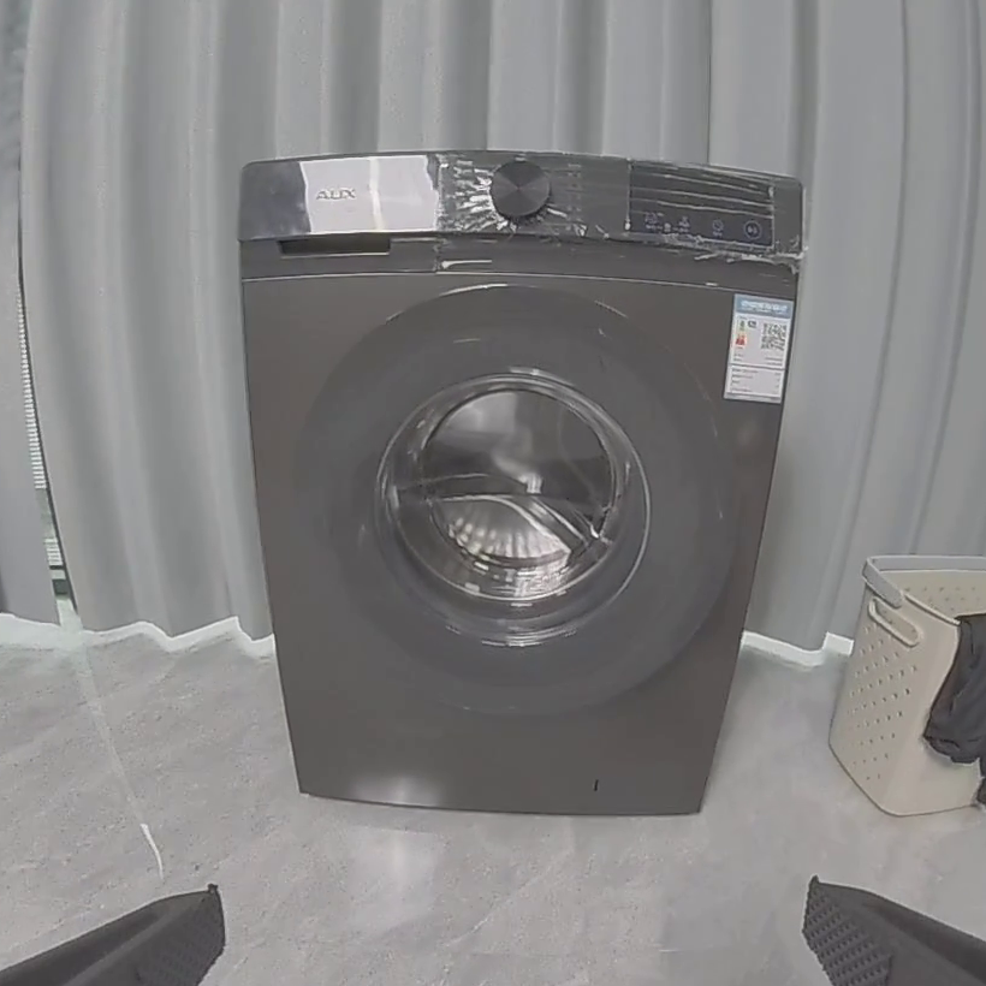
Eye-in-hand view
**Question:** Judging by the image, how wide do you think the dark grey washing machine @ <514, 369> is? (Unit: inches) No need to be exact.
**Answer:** 23 inches, roughly.

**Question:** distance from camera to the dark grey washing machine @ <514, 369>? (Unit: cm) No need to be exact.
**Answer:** Approximately 60 centimetres.

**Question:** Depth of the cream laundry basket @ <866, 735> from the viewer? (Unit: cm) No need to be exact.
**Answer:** I'd say 89 centimetres.

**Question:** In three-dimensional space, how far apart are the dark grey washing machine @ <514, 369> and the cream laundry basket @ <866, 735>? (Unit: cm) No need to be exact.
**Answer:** Best guess: 78 centimetres.

